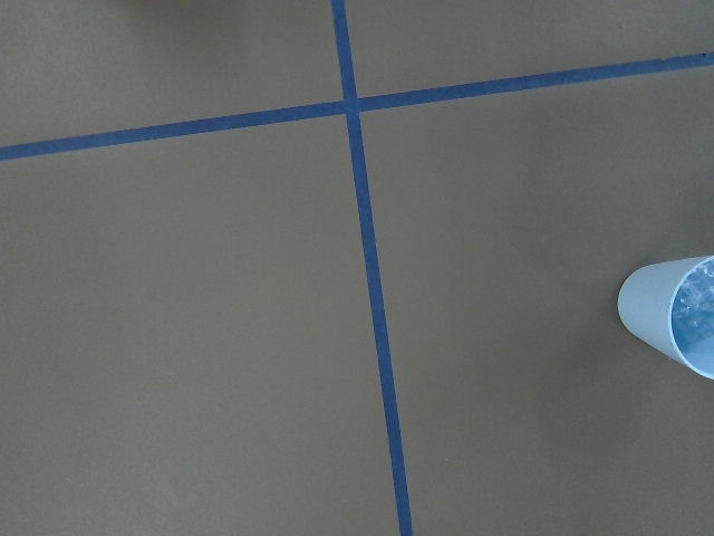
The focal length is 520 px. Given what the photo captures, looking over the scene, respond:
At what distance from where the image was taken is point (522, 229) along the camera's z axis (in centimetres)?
38.8

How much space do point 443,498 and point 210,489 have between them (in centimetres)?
17.9

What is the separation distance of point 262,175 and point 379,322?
0.140m

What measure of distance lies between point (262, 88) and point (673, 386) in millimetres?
382

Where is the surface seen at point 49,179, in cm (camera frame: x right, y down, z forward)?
(-23.1, -6.9, 38.8)

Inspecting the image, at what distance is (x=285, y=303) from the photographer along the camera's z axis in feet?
1.283

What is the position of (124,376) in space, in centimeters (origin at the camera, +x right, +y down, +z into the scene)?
(-17.7, 8.0, 39.4)

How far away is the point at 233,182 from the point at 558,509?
13.81 inches

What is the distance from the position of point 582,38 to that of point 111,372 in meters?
0.432

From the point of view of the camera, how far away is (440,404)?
39.4 centimetres

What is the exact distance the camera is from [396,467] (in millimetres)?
397

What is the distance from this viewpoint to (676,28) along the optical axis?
382 millimetres

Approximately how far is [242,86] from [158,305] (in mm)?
175

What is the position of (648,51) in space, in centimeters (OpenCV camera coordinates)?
(21.5, -16.2, 38.2)

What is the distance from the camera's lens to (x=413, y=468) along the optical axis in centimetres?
39.7

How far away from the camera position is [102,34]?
383mm

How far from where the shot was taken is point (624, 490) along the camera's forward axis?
1.302ft

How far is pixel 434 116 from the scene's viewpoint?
385 millimetres
